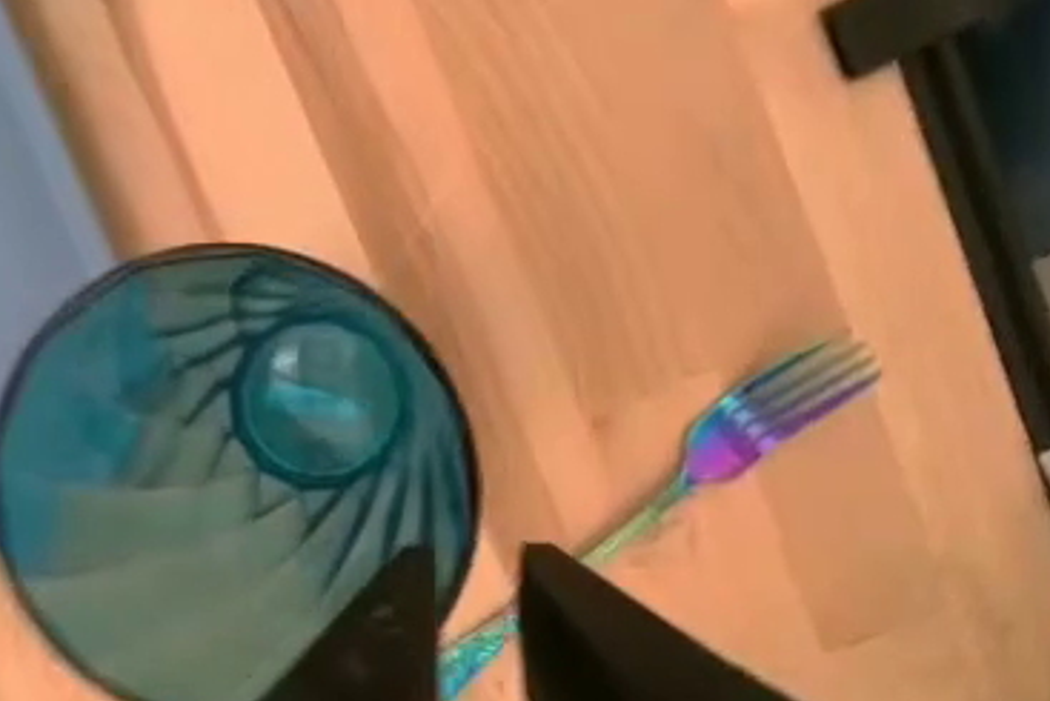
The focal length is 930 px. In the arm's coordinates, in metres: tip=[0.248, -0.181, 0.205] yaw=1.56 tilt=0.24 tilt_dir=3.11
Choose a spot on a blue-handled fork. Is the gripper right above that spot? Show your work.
Blue-handled fork: pixel (733, 439)
Spot straight below the gripper: (424, 416)
Error right in the image ≈ 0.105 m
Error up in the image ≈ -0.008 m
Image right, in the arm's axes = (cos(yaw), sin(yaw)) = (cos(1.56), sin(1.56)) = (0.011, 1.000)
Image up, in the arm's axes = (-sin(yaw), cos(yaw)) = (-1.000, 0.011)
Move = error right × image right + error up × image up = 0.105 × (0.011, 1.000) + (-0.008) × (-1.000, 0.011) = (0.009, 0.105) m
Goal = tip + move = (0.248, -0.181) + (0.009, 0.105) = (0.257, -0.076) m
Length of the move = √(0.009² + 0.105²) = 0.105 m
Lined up (within 0.02 m)? 0.105 ≥ 0.02, so no
